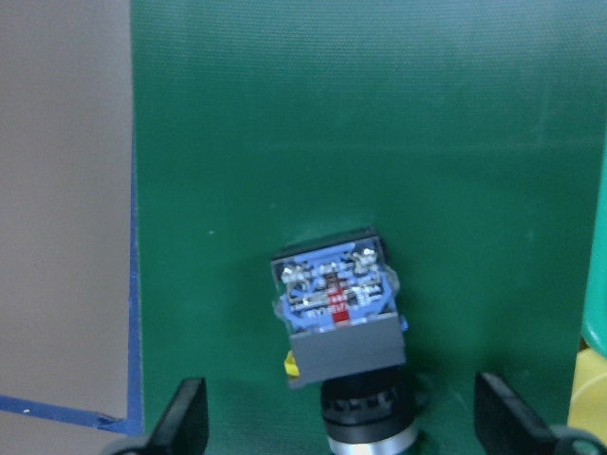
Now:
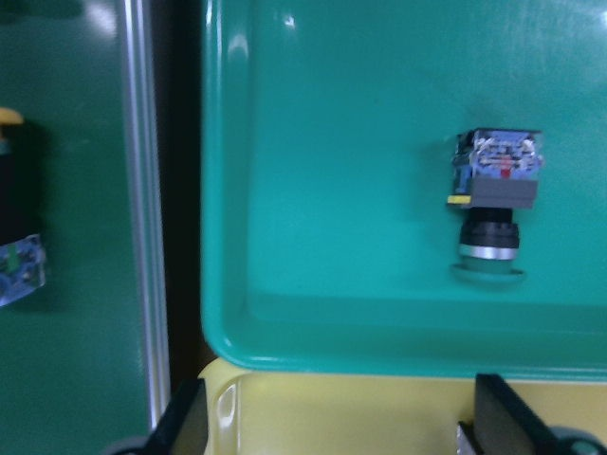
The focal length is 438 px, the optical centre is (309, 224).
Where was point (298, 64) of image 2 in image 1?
out of view
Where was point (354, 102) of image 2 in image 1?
out of view
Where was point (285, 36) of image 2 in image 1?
out of view
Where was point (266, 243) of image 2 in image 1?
out of view
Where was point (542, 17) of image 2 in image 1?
out of view
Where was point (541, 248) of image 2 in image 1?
out of view
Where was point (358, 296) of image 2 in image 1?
out of view
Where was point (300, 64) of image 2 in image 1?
out of view
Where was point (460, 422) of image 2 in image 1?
out of view
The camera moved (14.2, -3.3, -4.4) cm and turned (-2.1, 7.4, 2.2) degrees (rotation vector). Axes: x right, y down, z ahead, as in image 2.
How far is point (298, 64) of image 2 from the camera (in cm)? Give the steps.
In image 1: out of view, so can't triangulate
Estimated depth ≈ 23.4 cm
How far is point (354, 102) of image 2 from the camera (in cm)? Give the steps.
In image 1: out of view, so can't triangulate
Estimated depth ≈ 23.7 cm
